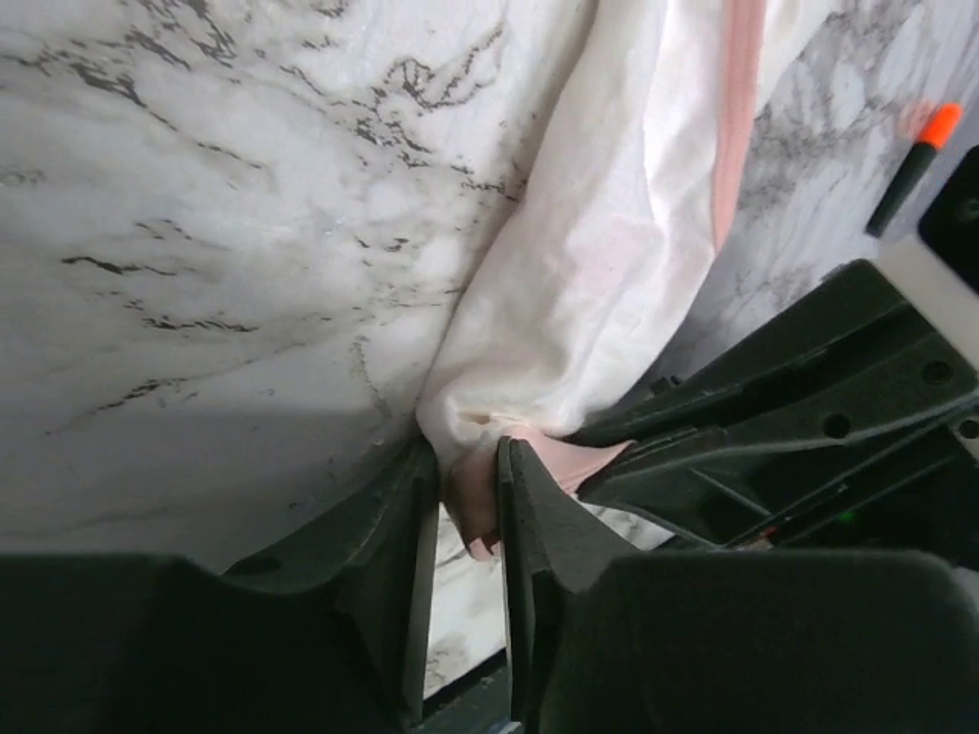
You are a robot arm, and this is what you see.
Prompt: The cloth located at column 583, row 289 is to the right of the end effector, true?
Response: Yes

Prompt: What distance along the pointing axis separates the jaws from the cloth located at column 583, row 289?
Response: 0.8 in forward.

